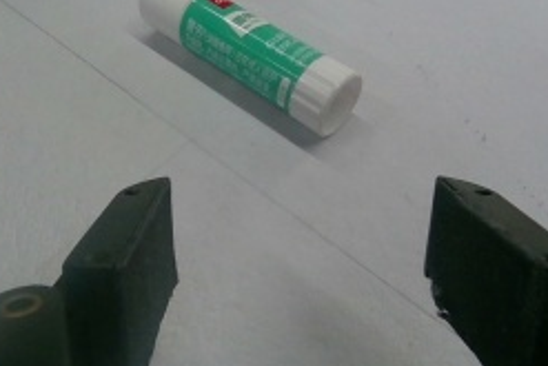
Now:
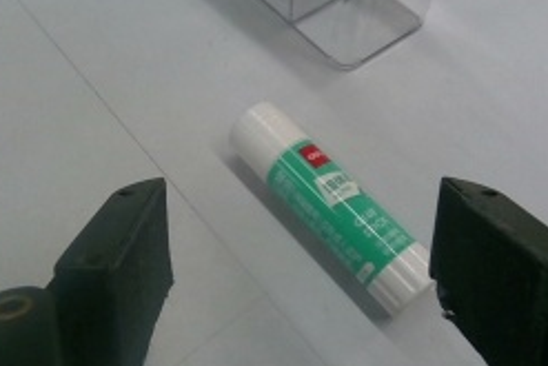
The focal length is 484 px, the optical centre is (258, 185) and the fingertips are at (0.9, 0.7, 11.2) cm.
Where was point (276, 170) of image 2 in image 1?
[186, 21]
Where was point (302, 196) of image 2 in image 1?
[214, 35]
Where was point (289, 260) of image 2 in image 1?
[212, 110]
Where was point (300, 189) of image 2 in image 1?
[211, 30]
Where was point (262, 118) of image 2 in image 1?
out of view
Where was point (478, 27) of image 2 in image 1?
out of view
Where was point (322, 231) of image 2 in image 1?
[238, 64]
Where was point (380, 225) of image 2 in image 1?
[288, 44]
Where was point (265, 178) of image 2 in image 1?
[178, 35]
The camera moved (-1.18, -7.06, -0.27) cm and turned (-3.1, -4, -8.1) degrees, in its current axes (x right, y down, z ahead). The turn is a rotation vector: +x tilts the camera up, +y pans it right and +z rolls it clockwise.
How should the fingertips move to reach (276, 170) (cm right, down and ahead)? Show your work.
Same point in image 1: (186, 21)
Lens distortion: small
Without the rotation = (186, 21) rotated by (3.1, 4, 8.1) degrees = (245, -14)
Shift in y = -14 − 170 = -184 px
Pixels from centre = -14 − 185 = -199 px
Depth = (focal length × move down − pixels from centre × move ahead) / shift = (484 × (-7.06) − (-199) × (-0.27)) / (-184) = (-3417.04 − 53.73) / (-184) = -3470.77 / (-184) = 18.9 cm
Right of the camera = (x − centre x) × depth / focal length = (276 − 258) × 18.9 / 484 = 0.7 cm
Down from the camera = (y − centre y) × depth / focal length = (170 − 185) × 18.9 / 484 = -0.6 cm
Offset = (right, down, depth) − fingertips = (0.7, -0.6, 18.9) − (0.9, 0.7, 11.2) = (-0.2, -1.3, 7.7) cm
Would the fingertips close on that exact spot? no
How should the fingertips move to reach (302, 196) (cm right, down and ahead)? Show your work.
Same point in image 1: (214, 35)
Lens distortion: small
Without the rotation = (214, 35) rotated by (3.1, 4, 8.1) degrees = (271, 4)
Shift in y = 4 − 196 = -192 px
Pixels from centre = 4 − 185 = -181 px
Depth = (focal length × move down − pixels from centre × move ahead) / shift = (484 × (-7.06) − (-181) × (-0.27)) / (-192) = (-3417.04 − 48.87) / (-192) = -3465.91 / (-192) = 18.1 cm
Right of the camera = (x − centre x) × depth / focal length = (302 − 258) × 18.1 / 484 = 1.6 cm
Down from the camera = (y − centre y) × depth / focal length = (196 − 185) × 18.1 / 484 = 0.4 cm
Offset = (right, down, depth) − fingertips = (1.6, 0.4, 18.1) − (0.9, 0.7, 11.2) = (0.7, -0.3, 6.9) cm
Would the fingertips close on that exact spot? no
